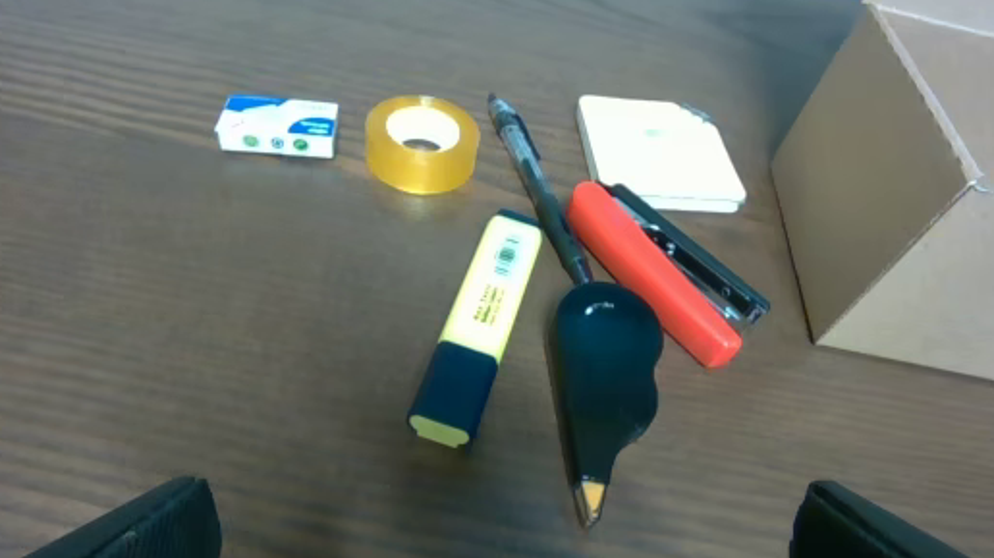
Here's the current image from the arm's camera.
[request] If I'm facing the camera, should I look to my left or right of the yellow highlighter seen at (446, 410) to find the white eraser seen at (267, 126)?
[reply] right
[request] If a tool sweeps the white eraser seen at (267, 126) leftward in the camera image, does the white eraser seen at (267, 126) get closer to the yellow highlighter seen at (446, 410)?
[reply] no
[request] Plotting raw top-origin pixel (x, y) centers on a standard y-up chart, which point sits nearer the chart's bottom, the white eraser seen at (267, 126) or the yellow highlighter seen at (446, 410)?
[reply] the white eraser
